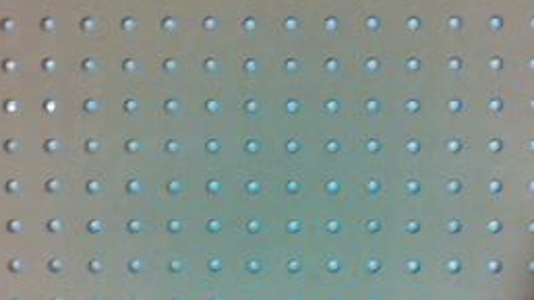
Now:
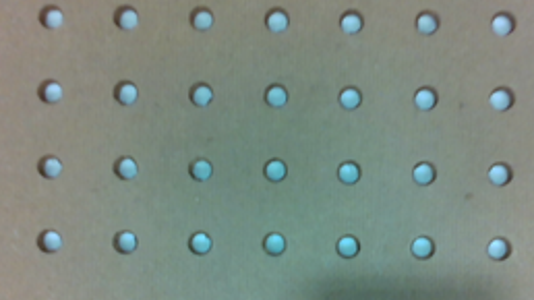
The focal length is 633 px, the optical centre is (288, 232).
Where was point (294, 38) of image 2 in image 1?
[224, 196]
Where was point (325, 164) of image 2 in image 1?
[241, 261]
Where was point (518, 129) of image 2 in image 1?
[342, 242]
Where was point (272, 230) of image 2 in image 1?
[213, 297]
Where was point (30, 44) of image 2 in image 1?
[84, 202]
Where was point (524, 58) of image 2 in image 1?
[344, 205]
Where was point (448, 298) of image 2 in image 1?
out of view
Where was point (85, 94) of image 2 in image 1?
[114, 227]
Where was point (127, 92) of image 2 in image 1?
[135, 226]
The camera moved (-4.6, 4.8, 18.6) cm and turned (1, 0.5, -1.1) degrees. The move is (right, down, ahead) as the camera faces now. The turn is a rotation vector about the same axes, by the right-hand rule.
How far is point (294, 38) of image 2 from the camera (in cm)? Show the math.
Match in image 1: (224, 196)
Lens distortion: small
With the camera's turn undone = (224, 196) rotated by (-1, -0.5, 1.1) degrees = (219, 206)
Parallax in y = 206 - 38 = 168 px
Pixels from centre = 206 - 232 = -26 px
Depth = (focal length * move down - pixels from centre * move ahead) / parallax = (633 * 4.8 - (-26) * 18.6) / 168 = (3038.4 - (-483.6)) / 168 = 3522 / 168 = 21.0 cm
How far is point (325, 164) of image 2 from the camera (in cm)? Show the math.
Match in image 1: (241, 261)
Lens distortion: small
With the camera's turn undone = (241, 261) rotated by (-1, -0.5, 1.1) degrees = (235, 271)
Parallax in y = 271 - 164 = 107 px
Pixels from centre = 271 - 232 = 39 px
Depth = (focal length * move down - pixels from centre * move ahead) / parallax = (633 * 4.8 - 39 * 18.6) / 107 = (3038.4 - 725.4) / 107 = 2313 / 107 = 21.6 cm
